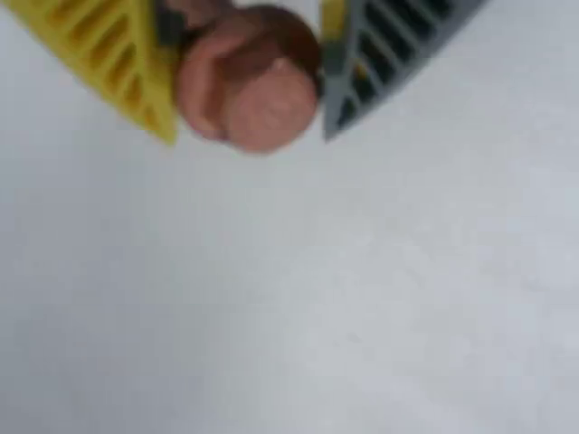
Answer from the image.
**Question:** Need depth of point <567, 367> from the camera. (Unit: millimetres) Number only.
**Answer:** 235

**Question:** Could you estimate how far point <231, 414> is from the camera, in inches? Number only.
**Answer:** 8

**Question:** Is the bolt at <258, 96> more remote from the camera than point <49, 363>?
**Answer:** nope

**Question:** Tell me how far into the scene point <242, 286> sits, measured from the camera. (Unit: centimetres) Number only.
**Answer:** 21

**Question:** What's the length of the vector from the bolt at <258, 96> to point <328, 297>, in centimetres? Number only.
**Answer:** 15

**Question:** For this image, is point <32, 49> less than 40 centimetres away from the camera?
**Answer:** yep

